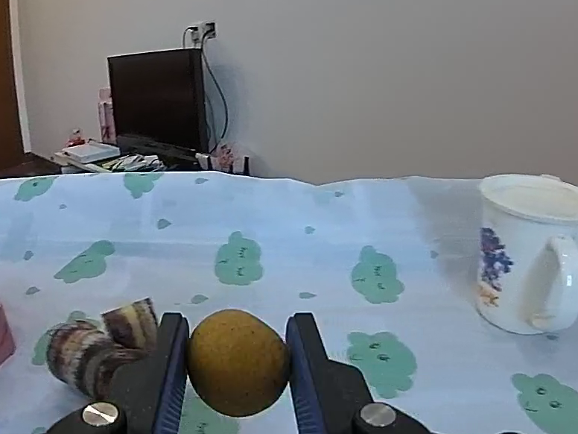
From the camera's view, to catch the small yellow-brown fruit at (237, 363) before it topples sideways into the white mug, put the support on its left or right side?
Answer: right
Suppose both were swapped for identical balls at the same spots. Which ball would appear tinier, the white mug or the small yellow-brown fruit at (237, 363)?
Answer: the white mug
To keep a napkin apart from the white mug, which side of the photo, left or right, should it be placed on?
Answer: left
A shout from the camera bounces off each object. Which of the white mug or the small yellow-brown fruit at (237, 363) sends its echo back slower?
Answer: the white mug
